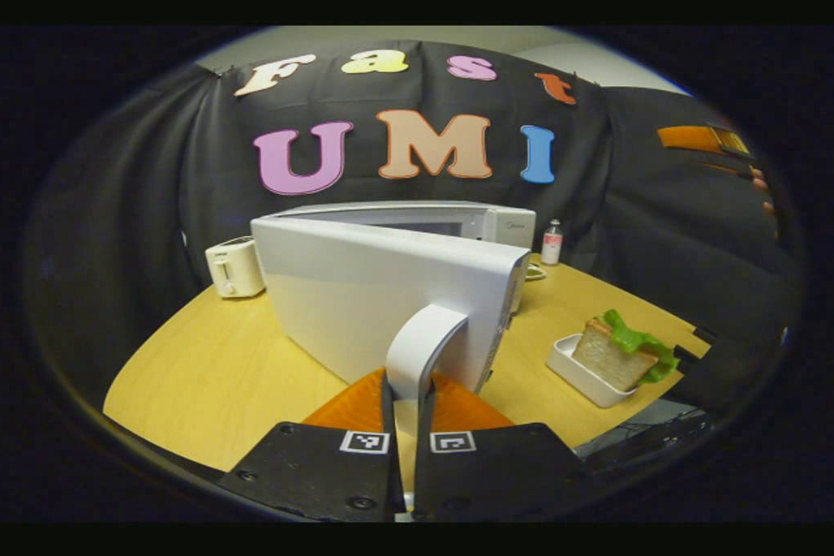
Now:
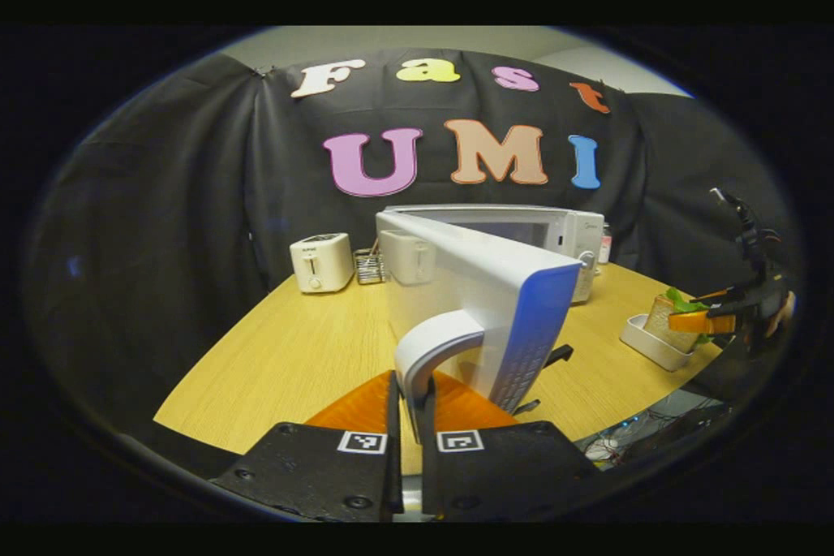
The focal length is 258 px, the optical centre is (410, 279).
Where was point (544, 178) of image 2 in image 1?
[488, 172]
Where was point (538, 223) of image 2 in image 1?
[453, 223]
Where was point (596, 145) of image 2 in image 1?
[553, 137]
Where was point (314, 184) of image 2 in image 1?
[242, 183]
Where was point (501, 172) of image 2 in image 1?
[437, 165]
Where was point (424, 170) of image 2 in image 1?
[352, 165]
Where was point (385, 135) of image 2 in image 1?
[314, 129]
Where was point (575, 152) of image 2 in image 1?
[527, 143]
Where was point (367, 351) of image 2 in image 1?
[252, 366]
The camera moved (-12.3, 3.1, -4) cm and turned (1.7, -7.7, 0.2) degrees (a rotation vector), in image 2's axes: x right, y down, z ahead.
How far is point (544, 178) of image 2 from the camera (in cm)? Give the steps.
In image 1: (488, 172)
Lens distortion: too large to triangulate
Estimated depth: about 77.1 cm
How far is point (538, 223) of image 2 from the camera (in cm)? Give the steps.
In image 1: (453, 223)
Lens distortion: too large to triangulate
Estimated depth: about 43.8 cm
